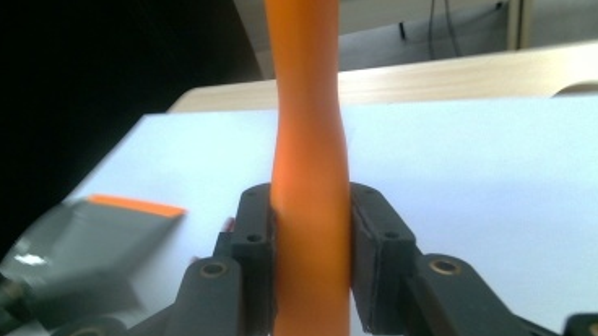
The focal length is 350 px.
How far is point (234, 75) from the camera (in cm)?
138.5
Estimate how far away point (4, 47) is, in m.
0.94
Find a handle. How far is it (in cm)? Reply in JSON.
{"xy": [309, 182], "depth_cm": 8.6}
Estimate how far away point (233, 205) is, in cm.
33.4
